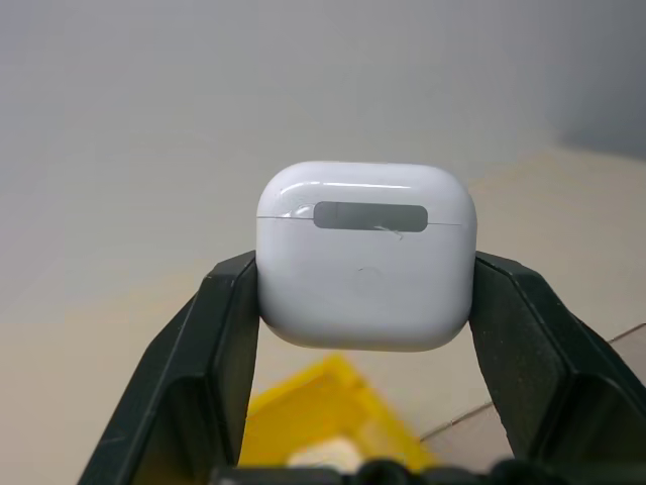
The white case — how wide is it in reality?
4.9 centimeters

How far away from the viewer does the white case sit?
8.8 centimeters

